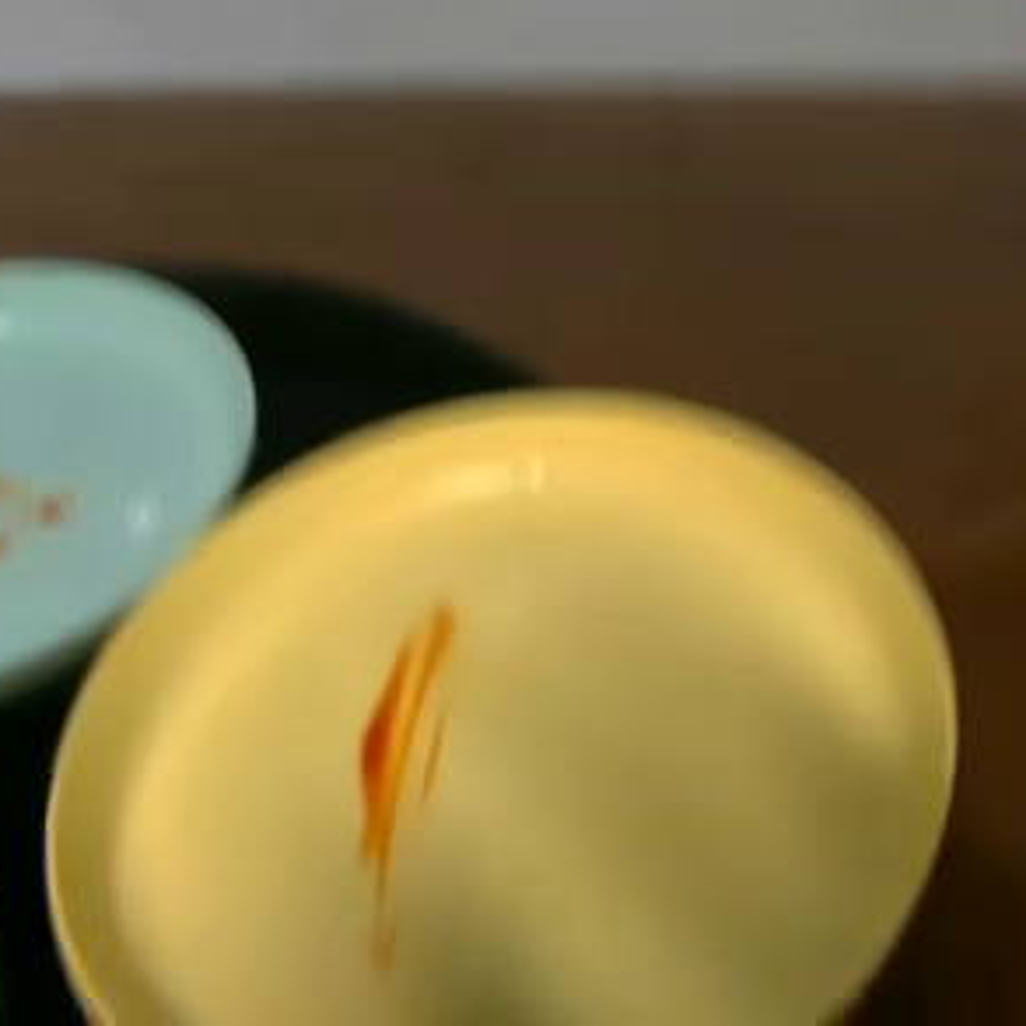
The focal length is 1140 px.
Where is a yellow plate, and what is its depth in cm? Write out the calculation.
Location: (583, 828)
Opposite edges: (75, 709), (950, 709)
Span in the image = 950 - 75 = 875 px
True span ~ 18.3 cm
Depth = focal length * true span / span in the image = 1140 * 18.3 / 875 = 23.8 cm
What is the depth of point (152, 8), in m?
0.556
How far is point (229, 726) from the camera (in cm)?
25.6
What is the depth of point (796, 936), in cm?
20.8
